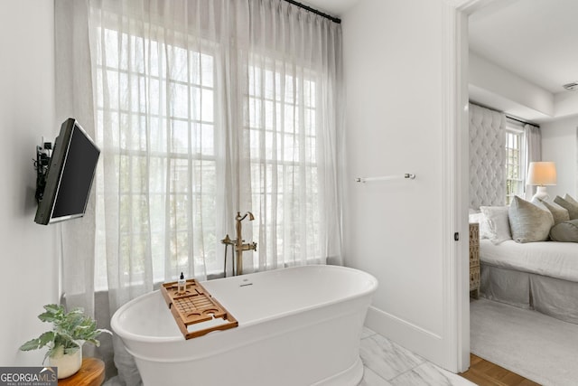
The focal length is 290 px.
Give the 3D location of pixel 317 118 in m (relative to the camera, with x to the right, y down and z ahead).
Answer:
(0.26, -0.69, 2.69)

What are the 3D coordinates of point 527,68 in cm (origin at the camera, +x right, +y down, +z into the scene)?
(304, -159, 369)

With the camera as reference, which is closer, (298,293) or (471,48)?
(298,293)

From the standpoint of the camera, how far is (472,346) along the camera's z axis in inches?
87.8

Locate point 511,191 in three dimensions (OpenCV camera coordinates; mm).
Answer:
(3563, -29, 4641)

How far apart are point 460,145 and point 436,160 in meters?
0.17

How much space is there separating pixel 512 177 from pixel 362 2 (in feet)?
12.8

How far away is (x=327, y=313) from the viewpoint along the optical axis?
1.66 metres

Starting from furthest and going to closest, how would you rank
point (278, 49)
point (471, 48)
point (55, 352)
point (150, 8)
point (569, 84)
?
point (569, 84), point (471, 48), point (278, 49), point (150, 8), point (55, 352)

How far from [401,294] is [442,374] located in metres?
0.57

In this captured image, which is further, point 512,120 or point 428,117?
point 512,120

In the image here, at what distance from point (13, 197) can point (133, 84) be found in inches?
46.0

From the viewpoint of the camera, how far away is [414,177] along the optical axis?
2.18m

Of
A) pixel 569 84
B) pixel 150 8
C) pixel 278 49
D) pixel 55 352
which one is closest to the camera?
pixel 55 352

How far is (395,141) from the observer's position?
2.35 metres

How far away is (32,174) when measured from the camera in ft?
4.09

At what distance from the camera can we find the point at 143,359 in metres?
1.29

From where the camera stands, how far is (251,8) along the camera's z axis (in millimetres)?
2371

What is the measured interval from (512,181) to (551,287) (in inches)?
97.6

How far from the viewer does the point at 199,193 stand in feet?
6.88

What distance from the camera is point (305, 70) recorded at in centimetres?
265

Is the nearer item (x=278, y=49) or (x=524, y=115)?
(x=278, y=49)

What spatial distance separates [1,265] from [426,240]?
224 centimetres
